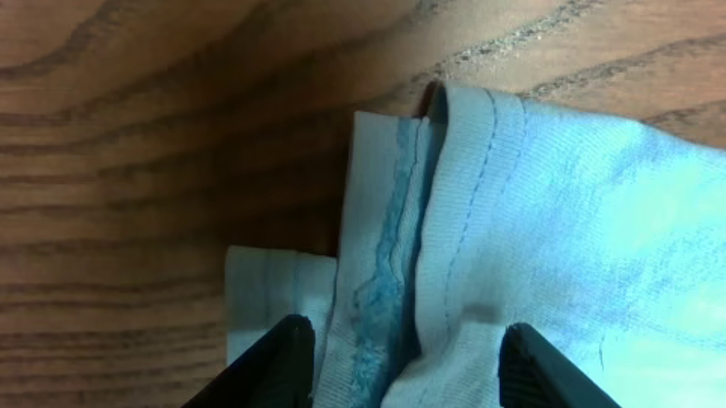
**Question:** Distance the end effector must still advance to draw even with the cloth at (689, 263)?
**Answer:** 18 millimetres more.

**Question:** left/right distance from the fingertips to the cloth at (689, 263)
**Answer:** Looks like 63 millimetres right.

